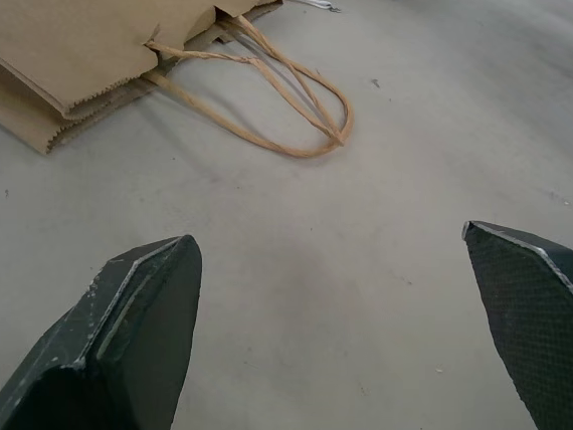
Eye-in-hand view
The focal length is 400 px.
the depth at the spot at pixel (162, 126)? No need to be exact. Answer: 18 centimeters.
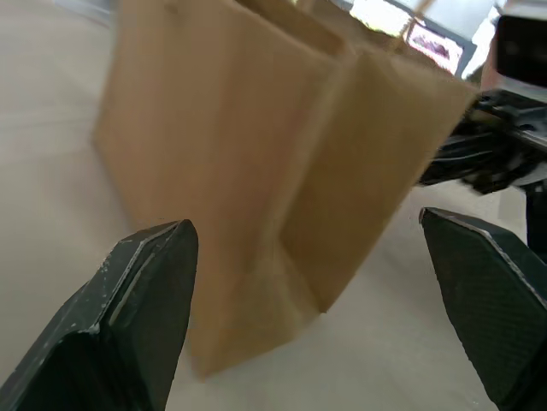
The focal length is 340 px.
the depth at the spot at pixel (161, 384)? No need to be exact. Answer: 7 centimeters.
